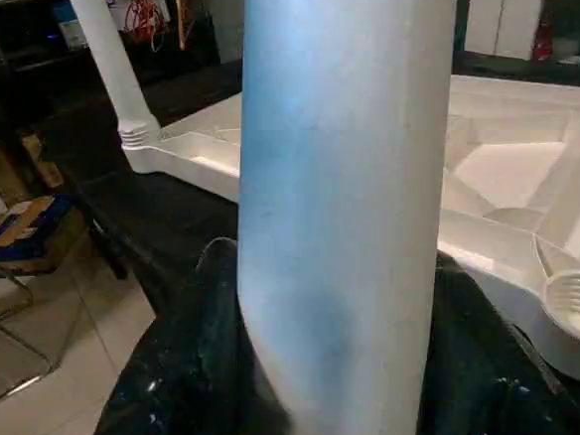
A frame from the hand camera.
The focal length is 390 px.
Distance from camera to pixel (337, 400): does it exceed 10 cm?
No.

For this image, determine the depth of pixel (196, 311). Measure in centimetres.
Around 7.0 cm.

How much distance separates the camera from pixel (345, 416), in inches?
I'd say 2.8 in.

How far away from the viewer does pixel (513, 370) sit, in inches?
Maybe 2.3 in.

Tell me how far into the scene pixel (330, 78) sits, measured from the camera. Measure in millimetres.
It's about 66 mm away.

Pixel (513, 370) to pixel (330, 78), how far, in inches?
~2.2 in

